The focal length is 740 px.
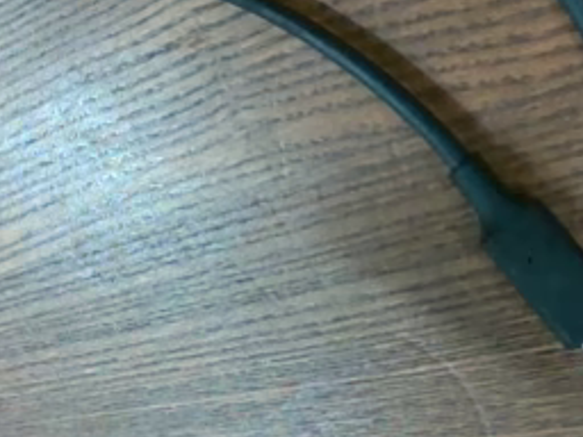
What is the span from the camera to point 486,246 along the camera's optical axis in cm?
12.8

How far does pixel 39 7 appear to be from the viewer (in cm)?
15.0

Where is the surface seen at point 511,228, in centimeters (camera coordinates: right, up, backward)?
(3.7, -0.2, -12.5)

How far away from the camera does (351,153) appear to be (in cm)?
13.4

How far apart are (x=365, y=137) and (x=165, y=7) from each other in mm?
47

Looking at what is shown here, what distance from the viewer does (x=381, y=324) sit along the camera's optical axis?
14.1 cm

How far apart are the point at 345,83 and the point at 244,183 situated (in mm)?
28

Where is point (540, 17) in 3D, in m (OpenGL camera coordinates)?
(0.040, 0.032, -0.118)

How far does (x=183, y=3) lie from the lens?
5.46 inches

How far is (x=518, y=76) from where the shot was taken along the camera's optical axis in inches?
4.77

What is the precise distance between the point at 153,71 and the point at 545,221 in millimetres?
78

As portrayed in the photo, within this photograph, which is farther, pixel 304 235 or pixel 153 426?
pixel 153 426

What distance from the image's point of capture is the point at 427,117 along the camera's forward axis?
12.6cm

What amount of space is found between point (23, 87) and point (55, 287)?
45 mm

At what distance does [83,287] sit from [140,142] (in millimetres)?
37

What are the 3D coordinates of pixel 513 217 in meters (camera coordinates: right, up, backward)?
(0.037, 0.000, -0.124)

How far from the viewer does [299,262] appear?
0.144 m

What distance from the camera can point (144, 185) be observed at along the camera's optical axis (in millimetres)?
152

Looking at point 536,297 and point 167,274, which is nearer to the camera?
point 536,297

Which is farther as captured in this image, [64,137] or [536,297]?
[64,137]

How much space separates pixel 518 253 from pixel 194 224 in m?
0.063
